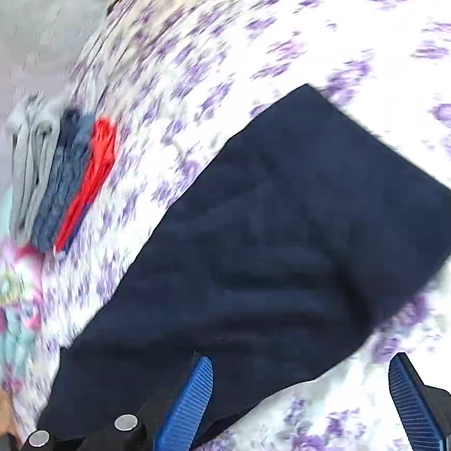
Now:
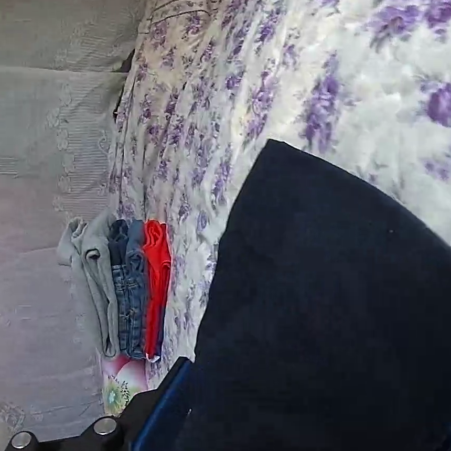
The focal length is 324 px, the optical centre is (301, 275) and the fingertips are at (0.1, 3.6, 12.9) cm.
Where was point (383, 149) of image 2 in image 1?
[390, 120]
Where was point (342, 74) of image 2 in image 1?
[374, 63]
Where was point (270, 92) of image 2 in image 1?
[300, 48]
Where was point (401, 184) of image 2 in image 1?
[399, 144]
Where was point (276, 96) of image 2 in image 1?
[305, 53]
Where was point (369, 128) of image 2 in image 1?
[385, 104]
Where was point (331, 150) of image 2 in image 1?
[347, 107]
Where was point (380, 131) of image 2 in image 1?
[393, 110]
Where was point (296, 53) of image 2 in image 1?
[336, 31]
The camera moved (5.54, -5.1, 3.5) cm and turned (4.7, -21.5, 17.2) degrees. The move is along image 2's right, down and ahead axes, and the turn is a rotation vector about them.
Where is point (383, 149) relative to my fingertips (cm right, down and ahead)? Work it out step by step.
Same point in image 1: (390, 120)
Lens distortion: noticeable, but triangulation still works here
Without the rotation = (390, 120) rotated by (-4.7, 21.5, -17.2) degrees = (477, 89)
Parallax in x = 477 - 383 = 94 px
Pixels from centre = 477 - 301 = 176 px
Depth = (focal length × move right - pixels from centre × move ahead) / parallax = (324 × 5.54 - 176 × 3.5) / 94 = (1794.96 - 616) / 94 = 1178.96 / 94 = 12.5 cm
Right of the camera ≈ 3.4 cm
Down from the camera ≈ -5.2 cm
From the fingertips = (right, down, depth) - fingertips = (3.4, -5.2, 12.5) - (0.1, 3.6, 12.9) = (3.3, -8.8, -0.4) cm
Between the fingers? no
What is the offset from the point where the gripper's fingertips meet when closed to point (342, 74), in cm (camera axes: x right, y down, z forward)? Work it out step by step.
Same point in image 1: (374, 63)
Lens distortion: noticeable, but triangulation still works here
Without the rotation = (374, 63) rotated by (-4.7, 21.5, -17.2) degrees = (437, 44)
Parallax in x = 437 - 342 = 95 px
Pixels from centre = 437 - 301 = 136 px
Depth = (focal length × move right - pixels from centre × move ahead) / parallax = (324 × 5.54 - 136 × 3.5) / 95 = (1794.96 - 476) / 95 = 1318.96 / 95 = 13.9 cm
Right of the camera ≈ 2.0 cm
Down from the camera ≈ -10.1 cm
From the fingertips = (right, down, depth) - fingertips = (2.0, -10.1, 13.9) - (0.1, 3.6, 12.9) = (1.9, -13.7, 1.0) cm
Between the fingers? no
